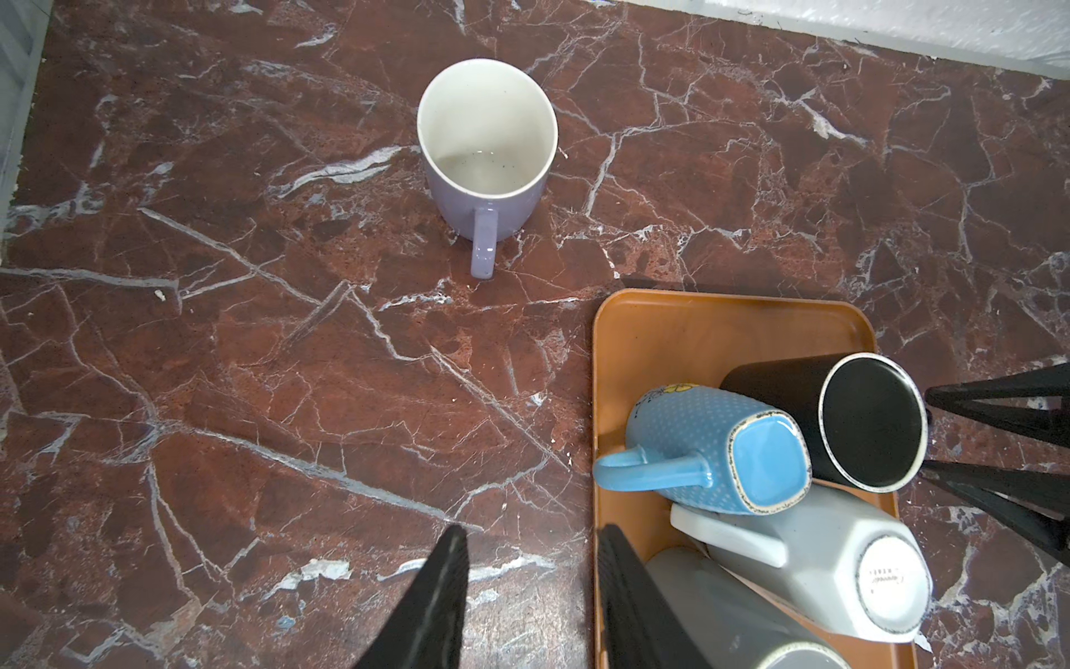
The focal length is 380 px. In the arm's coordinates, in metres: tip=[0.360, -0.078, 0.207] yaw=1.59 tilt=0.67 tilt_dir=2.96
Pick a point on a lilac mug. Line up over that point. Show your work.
Lilac mug: pixel (485, 150)
Spot straight below the gripper: (487, 457)
Gap right in the image ≈ -0.007 m
Gap up in the image ≈ 0.230 m
Image right, in the arm's axes = (cos(yaw), sin(yaw)) = (cos(1.59), sin(1.59)) = (-0.019, 1.000)
Image up, in the arm's axes = (-sin(yaw), cos(yaw)) = (-1.000, -0.019)
Move = gap right × image right + gap up × image up = -0.007 × (-0.019, 1.000) + 0.230 × (-1.000, -0.019) = (-0.230, -0.011) m
Goal = tip + move = (0.360, -0.078) + (-0.230, -0.011) = (0.130, -0.089) m
Distance to move = √((-0.230)² + (-0.011)²) = 0.230 m
Lined up already (within 0.02 m)? 0.230 ≥ 0.02, so no
